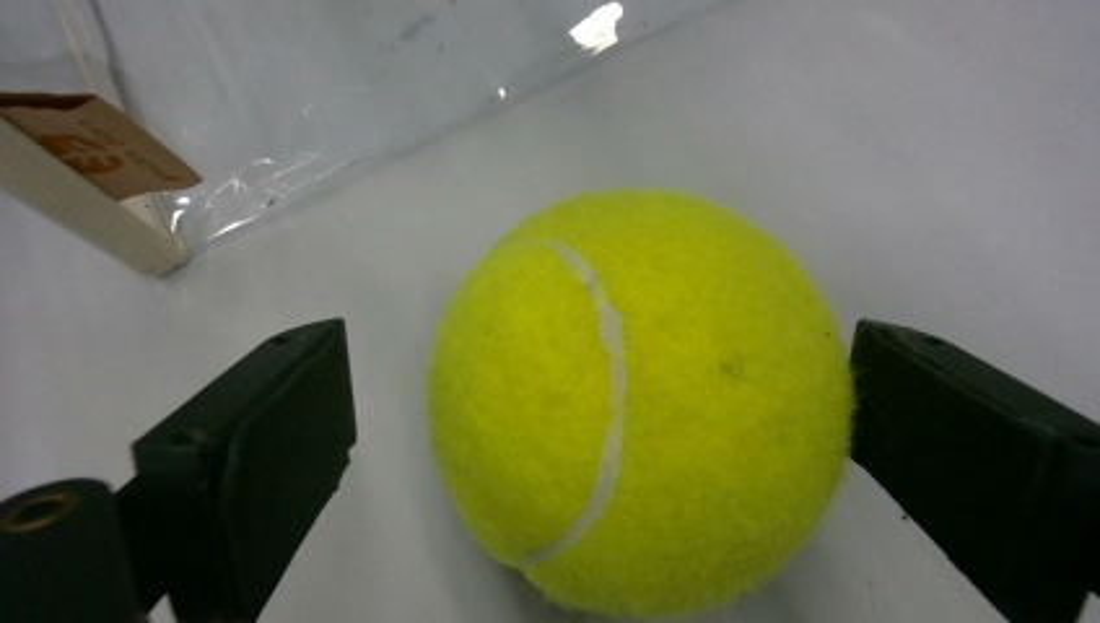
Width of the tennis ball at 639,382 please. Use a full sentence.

In reality, the tennis ball at 639,382 is 5.5 cm wide.

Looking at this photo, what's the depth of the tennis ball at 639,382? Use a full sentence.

The distance from the camera to the tennis ball at 639,382 is 6.2 cm.

